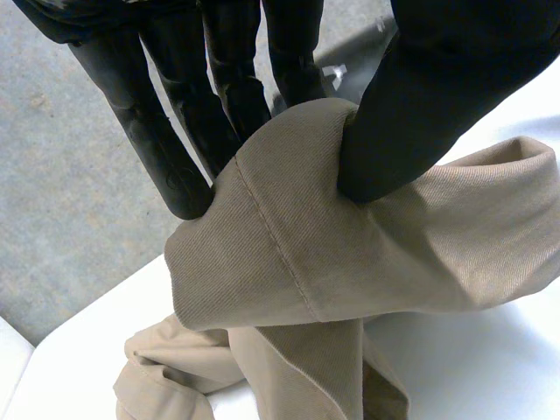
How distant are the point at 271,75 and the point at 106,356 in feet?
2.375

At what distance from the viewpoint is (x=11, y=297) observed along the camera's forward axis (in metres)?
0.719

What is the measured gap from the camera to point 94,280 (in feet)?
2.556

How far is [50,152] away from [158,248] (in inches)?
12.02

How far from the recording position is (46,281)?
741 millimetres

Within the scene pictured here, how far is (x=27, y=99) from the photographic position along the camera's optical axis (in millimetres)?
683

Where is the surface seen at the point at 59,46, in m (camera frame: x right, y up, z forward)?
(-0.449, 0.337, 0.689)

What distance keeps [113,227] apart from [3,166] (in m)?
0.236

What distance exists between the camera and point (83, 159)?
73.8 centimetres

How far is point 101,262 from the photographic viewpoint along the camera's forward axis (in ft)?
2.562

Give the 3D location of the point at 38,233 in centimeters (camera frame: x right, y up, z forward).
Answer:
(-51.4, -4.3, 72.3)

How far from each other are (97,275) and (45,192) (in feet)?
0.693

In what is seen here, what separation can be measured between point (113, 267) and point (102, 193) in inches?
6.77

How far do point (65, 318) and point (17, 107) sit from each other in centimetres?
45.8

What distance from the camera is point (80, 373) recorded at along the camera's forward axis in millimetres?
551

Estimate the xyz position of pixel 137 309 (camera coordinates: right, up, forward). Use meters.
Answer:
(-0.274, -0.185, 0.656)

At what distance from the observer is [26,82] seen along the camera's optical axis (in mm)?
678

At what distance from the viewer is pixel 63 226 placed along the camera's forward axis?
0.740 m
